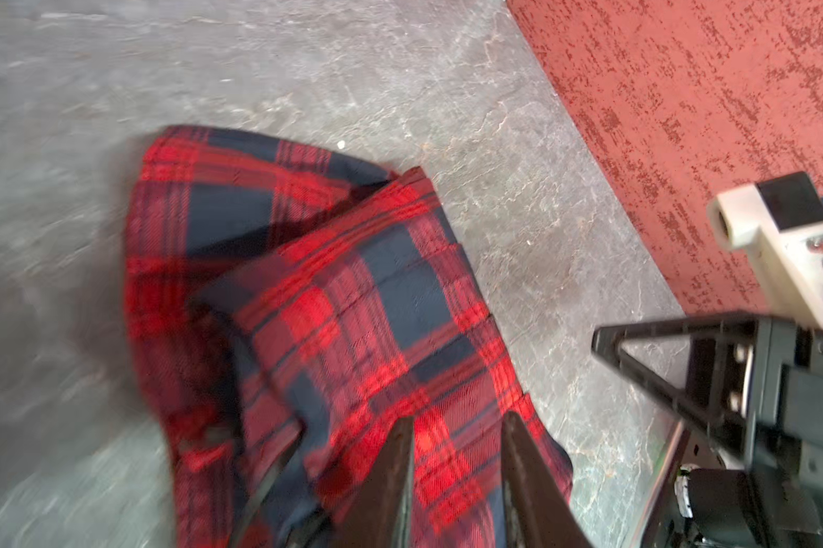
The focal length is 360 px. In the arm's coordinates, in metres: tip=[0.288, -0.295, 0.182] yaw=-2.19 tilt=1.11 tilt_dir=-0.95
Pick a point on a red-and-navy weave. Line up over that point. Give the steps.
Red-and-navy weave: at (312, 326)
Spot straight below the gripper: (325, 448)
Offset right in the image ~ -0.020 m
Offset up in the image ~ 0.049 m
Image right, in the arm's axes = (cos(yaw), sin(yaw)) = (cos(-2.19), sin(-2.19)) = (-0.580, -0.814)
Image up, in the arm's axes = (-sin(yaw), cos(yaw)) = (0.814, -0.580)
Move = offset right * image right + offset up * image up = -0.020 * (-0.580, -0.814) + 0.049 * (0.814, -0.580) = (0.051, -0.012) m
New position = tip + move = (0.288, -0.295) + (0.051, -0.012) = (0.339, -0.307) m
Length of the move = sqrt(0.051**2 + (-0.012)**2) = 0.052 m
Lined up to begin with (within 0.02 m)? 0.052 >= 0.02, so no
